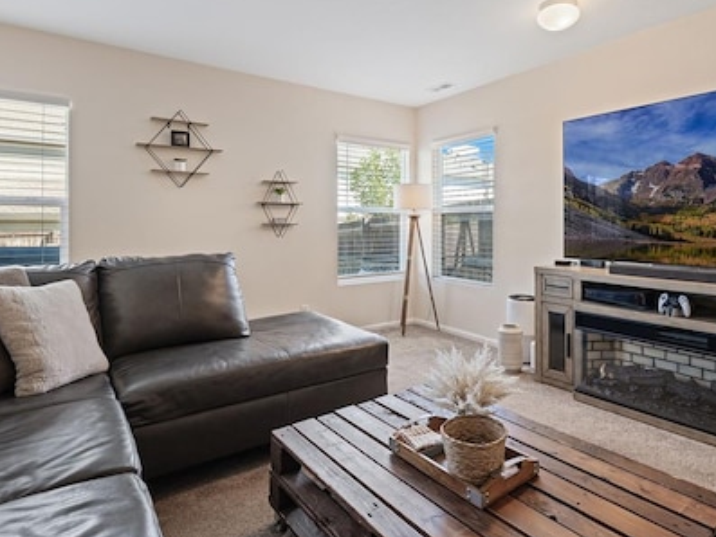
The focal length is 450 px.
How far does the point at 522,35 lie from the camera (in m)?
2.88

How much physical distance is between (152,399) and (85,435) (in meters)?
0.44

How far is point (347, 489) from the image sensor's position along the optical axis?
1.39 meters

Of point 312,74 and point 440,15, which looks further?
point 312,74

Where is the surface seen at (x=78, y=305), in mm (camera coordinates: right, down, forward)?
(-1292, 154, 2358)

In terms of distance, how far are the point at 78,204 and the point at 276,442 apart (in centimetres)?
264

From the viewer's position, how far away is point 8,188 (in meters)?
3.35

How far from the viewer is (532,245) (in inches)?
143

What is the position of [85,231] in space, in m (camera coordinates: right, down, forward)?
(-1.92, -0.30, 3.53)

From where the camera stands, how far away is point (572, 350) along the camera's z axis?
291cm

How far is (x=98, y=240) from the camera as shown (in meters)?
3.57

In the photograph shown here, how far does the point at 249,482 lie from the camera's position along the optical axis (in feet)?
7.31

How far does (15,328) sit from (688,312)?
3.22 meters

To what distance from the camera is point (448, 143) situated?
177 inches

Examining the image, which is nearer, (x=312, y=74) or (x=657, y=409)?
(x=657, y=409)

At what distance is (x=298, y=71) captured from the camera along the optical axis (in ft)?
12.7

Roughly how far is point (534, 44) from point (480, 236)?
1810mm

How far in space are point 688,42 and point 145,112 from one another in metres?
3.91

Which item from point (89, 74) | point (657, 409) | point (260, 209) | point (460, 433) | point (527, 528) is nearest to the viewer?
point (527, 528)

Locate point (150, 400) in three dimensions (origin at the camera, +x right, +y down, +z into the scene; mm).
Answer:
(-850, 545, 2108)

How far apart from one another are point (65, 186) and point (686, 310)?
4.13 m

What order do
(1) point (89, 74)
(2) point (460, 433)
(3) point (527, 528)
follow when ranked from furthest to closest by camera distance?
(1) point (89, 74), (2) point (460, 433), (3) point (527, 528)
